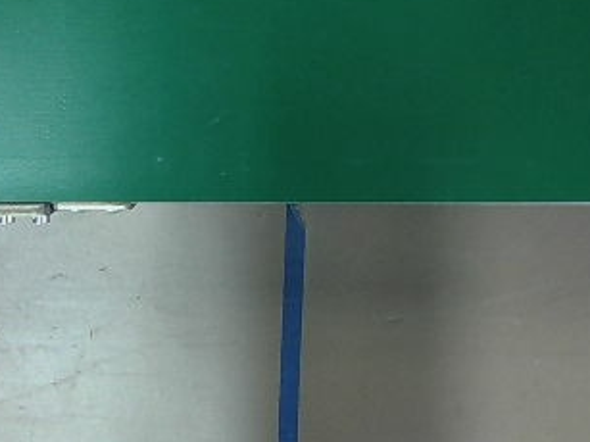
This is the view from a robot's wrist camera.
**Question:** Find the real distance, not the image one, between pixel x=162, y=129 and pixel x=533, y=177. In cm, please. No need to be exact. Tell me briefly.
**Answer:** Measured in 3D, the distance from pixel x=162, y=129 to pixel x=533, y=177 is 16 cm.

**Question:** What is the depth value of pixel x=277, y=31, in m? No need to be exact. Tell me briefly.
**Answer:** Pixel x=277, y=31 appears at a camera distance of 0.37 m.

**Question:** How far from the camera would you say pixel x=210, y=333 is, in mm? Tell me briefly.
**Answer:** The estimated depth of pixel x=210, y=333 from the camera is 453 mm.

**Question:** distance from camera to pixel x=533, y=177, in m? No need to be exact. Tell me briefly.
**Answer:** The depth of pixel x=533, y=177 is 0.38 m.

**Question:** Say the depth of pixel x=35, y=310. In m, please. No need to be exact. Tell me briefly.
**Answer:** The distance from the camera to pixel x=35, y=310 is 0.44 m.

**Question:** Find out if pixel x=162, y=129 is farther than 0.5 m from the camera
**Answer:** no

